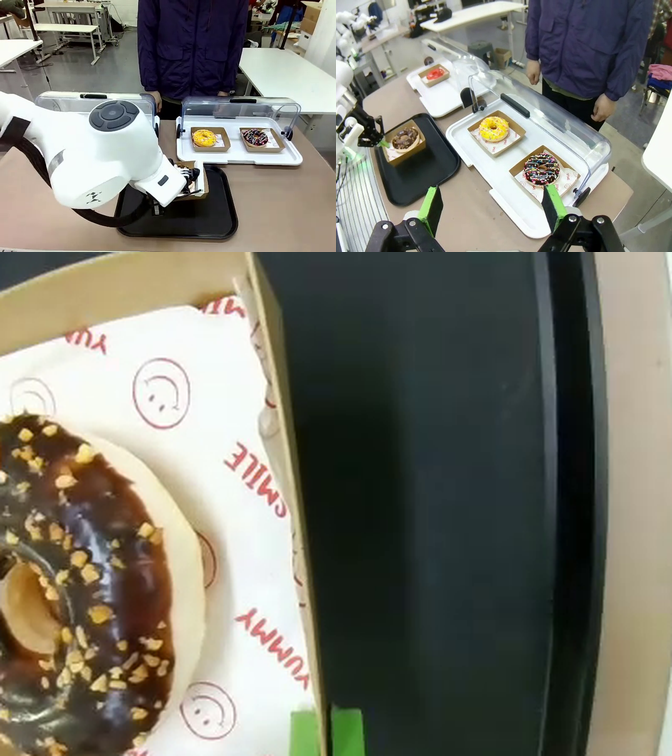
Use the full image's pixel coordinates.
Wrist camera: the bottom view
<question>How far is the black tray at (449, 408) from me, looking through this camera?</question>
<answer>194 millimeters</answer>
<question>What's the camera depth reading for pixel (13, 539)?</question>
<answer>134 millimeters</answer>
<question>Range to the chocolate donut at (51, 586)?</question>
<answer>134 millimeters</answer>
<question>closer to camera: pixel (409, 712) or pixel (205, 496)?</question>
<answer>Pixel (205, 496)</answer>
<question>What depth does the camera see pixel (533, 499) at?</question>
<answer>189 millimeters</answer>
